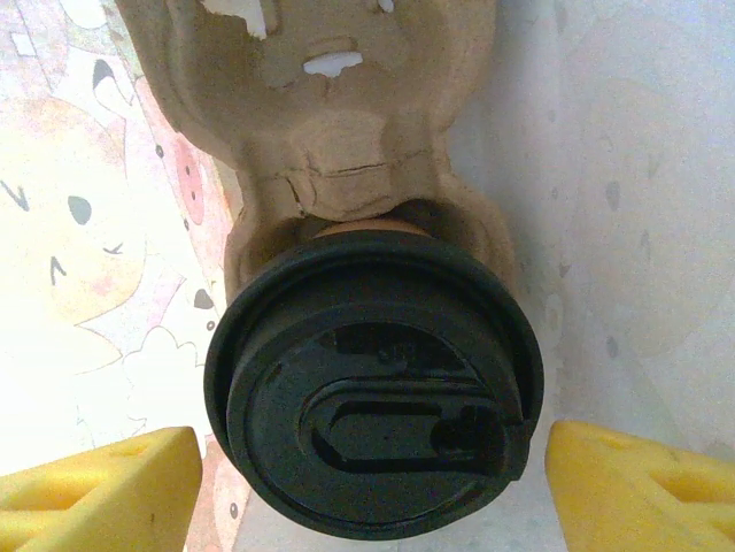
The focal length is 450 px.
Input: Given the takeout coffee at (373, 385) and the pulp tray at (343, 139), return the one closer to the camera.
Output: The takeout coffee
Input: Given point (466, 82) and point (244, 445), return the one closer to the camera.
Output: Point (244, 445)
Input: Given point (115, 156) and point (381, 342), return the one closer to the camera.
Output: Point (381, 342)
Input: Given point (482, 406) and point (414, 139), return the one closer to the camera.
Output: Point (482, 406)
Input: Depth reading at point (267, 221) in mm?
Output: 147 mm
